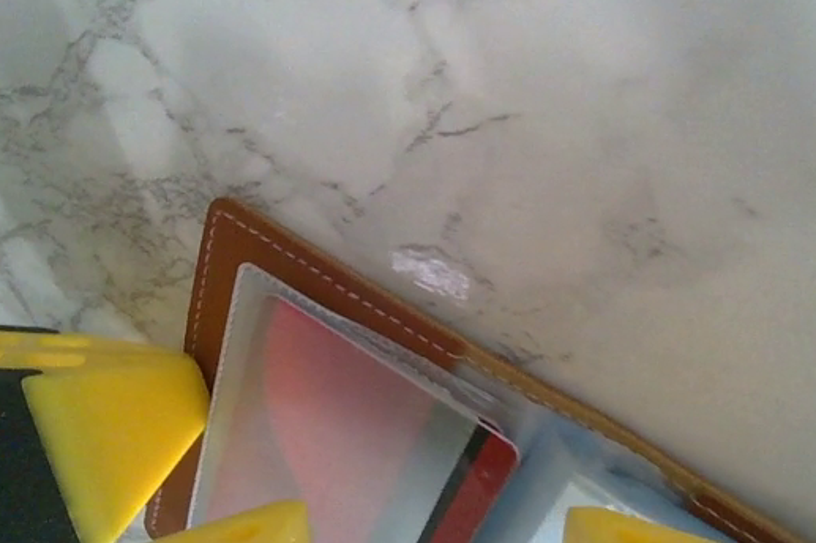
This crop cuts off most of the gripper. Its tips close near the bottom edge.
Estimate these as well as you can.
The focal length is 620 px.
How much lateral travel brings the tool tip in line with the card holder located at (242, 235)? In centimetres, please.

Left: 3.8 centimeters

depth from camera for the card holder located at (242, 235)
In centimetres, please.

12.0 centimeters

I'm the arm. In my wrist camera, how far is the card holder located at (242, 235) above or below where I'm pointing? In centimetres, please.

Up: 3.2 centimeters

